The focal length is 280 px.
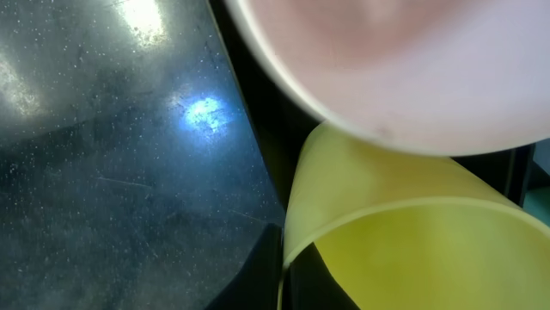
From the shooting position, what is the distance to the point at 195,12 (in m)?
0.117

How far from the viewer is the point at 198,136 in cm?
14.5

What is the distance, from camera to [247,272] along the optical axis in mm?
70

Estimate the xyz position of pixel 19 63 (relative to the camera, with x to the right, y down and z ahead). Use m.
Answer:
(-0.111, -0.041, 0.123)

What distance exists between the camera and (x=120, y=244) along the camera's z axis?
180 millimetres

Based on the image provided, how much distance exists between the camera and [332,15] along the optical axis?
118 millimetres

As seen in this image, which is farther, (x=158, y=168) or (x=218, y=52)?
(x=158, y=168)

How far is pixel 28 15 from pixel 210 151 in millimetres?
95

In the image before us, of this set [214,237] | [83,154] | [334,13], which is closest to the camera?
[334,13]

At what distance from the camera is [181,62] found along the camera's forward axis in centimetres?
12.6

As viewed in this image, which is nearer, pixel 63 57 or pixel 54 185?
pixel 63 57

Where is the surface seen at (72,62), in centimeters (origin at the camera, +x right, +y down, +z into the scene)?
(-8.8, -4.2, 12.4)

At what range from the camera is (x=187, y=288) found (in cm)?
20.4

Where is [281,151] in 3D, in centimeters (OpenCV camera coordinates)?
(0.7, -0.2, 14.8)

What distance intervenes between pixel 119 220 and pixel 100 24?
11.0 centimetres

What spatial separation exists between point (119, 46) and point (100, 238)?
0.123 metres

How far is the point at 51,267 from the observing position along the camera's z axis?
0.187 meters

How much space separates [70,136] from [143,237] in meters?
0.075

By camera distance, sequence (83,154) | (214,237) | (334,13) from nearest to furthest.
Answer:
(334,13)
(83,154)
(214,237)

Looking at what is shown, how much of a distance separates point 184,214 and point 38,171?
0.082m

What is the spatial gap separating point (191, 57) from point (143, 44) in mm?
21

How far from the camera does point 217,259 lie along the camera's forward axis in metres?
0.190
